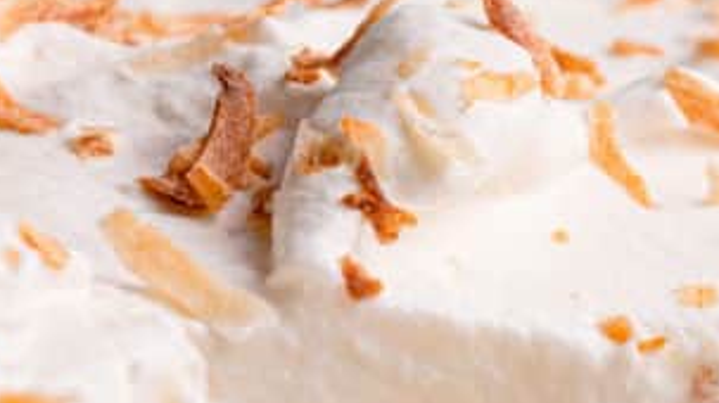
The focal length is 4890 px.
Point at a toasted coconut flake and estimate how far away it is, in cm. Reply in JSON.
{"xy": [179, 273], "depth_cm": 34.4}
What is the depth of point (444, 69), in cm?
35.2
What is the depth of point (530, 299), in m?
0.35
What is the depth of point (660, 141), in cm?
37.1
